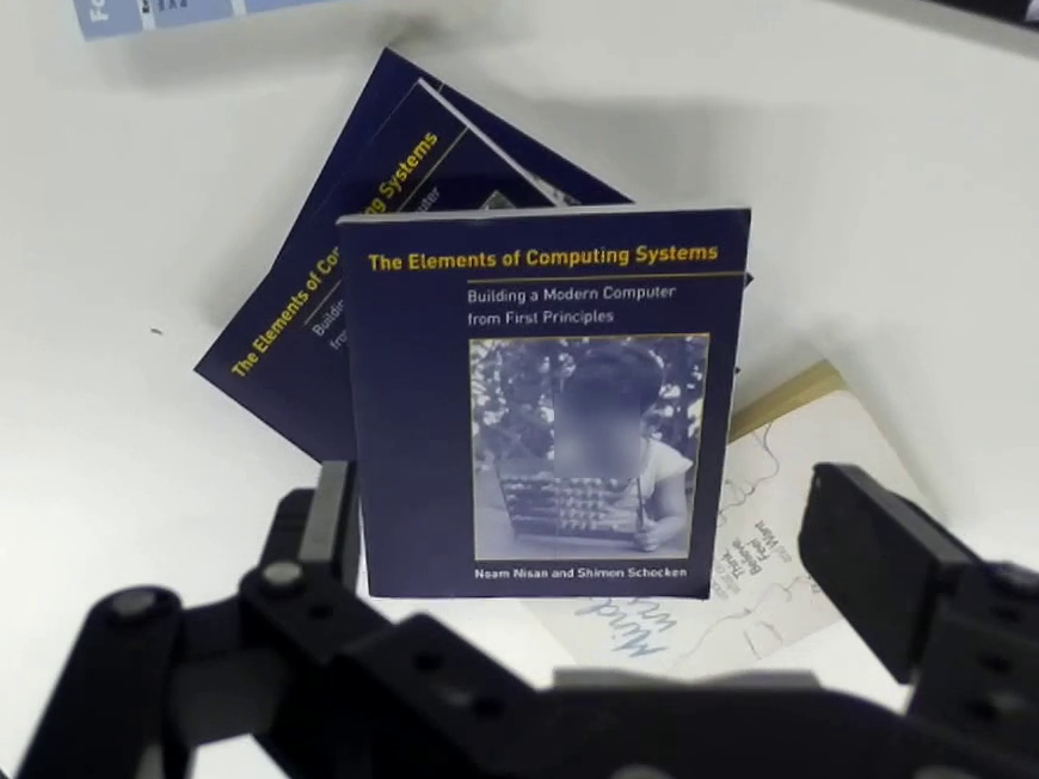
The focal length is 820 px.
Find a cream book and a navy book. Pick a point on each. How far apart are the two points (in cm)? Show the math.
Cream book: at (681, 638), depth ~ 53.0 cm
Navy book: at (548, 318), depth ~ 41.7 cm
Offset in the image plane ~ 22.4 cm
Depth offset = 53.0 - 41.7 = 11.3 cm
Distance = sqrt(offset in the image plane**2 + depth offset**2) = sqrt(22.4**2 + 11.3**2) = 25.1 cm
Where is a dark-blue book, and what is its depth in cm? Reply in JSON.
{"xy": [431, 154], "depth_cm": 40.8}
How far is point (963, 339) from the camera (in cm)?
46.0
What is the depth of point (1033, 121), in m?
0.415
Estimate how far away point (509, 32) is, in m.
0.417
